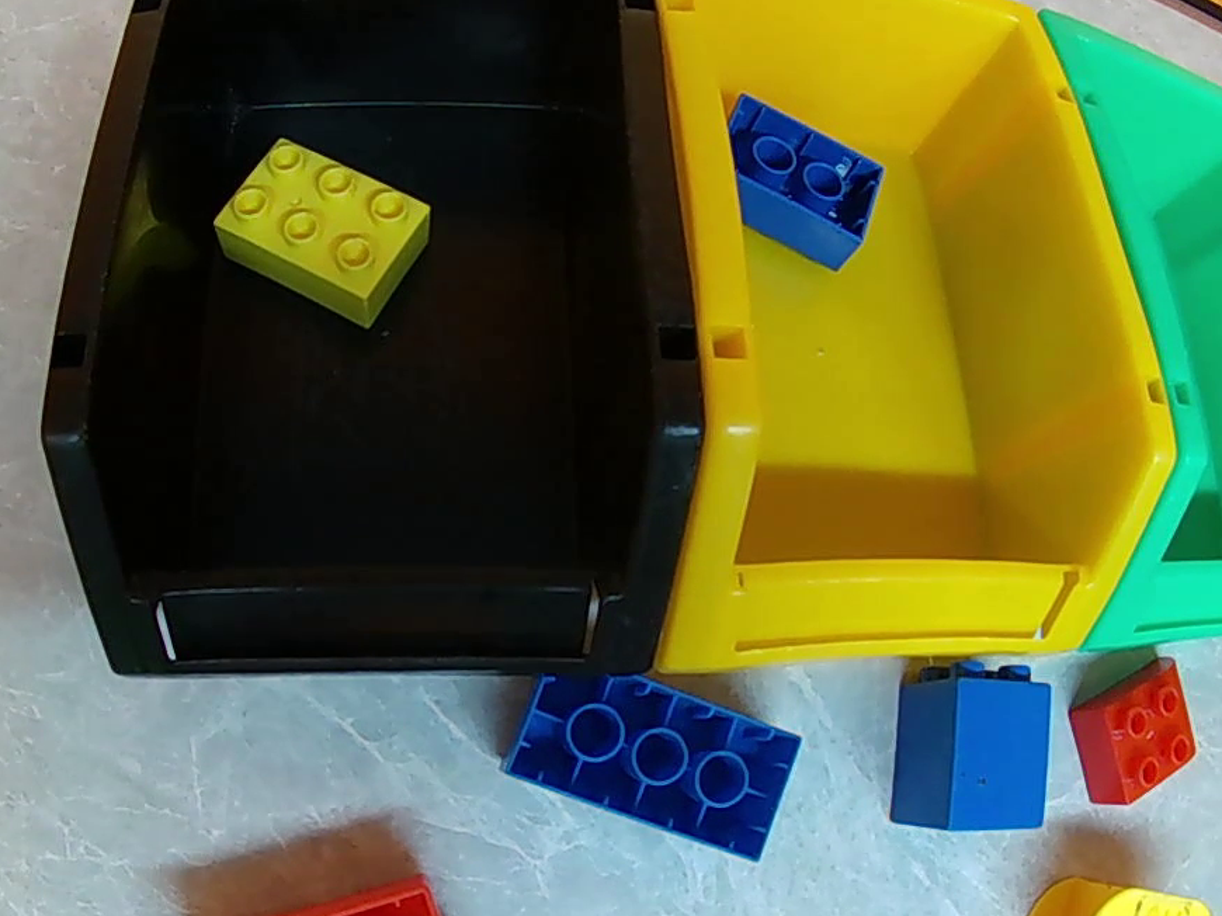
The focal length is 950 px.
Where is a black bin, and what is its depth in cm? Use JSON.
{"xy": [457, 482], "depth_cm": 23.7}
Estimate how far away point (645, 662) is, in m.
0.20
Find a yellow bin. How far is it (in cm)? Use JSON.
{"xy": [937, 427], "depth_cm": 25.2}
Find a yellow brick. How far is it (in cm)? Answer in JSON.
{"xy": [332, 233], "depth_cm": 22.7}
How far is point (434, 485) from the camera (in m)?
0.24
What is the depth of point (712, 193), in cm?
17.5
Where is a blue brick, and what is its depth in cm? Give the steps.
Pixel: (663, 757)
Edge pixels: (630, 817), (675, 691)
Span in pixels = sqrt((675 - 630)^2 + (817 - 691)^2) = 134 px
Real span: about 3.1 cm
Depth = focal length * real span / span in pixels = 950 * 3.1 / 134 = 22.0 cm
